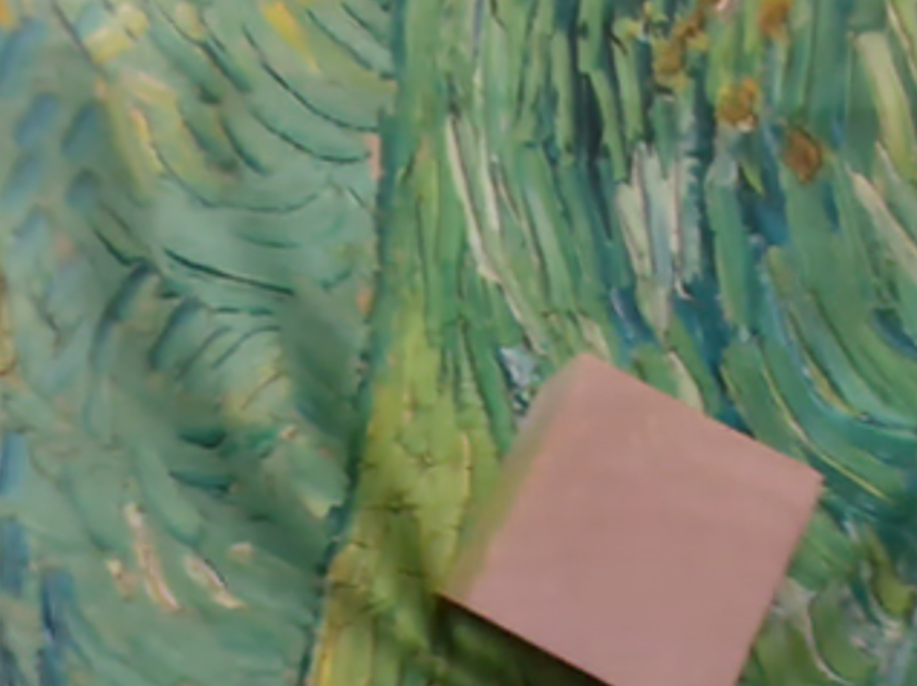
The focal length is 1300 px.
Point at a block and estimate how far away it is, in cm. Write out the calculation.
Position in the image: (641, 523)
Opposite edges: (573, 663), (699, 417)
Apparent span = √((699 − 573)² + (663 − 417)²) = 276 px
Real span ≈ 5.7 cm
Depth = focal length × real span ÷ apparent span = 1300 × 5.7 ÷ 276 = 26.8 cm
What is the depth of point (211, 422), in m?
0.316
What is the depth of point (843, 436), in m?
0.333
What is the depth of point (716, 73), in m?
0.338
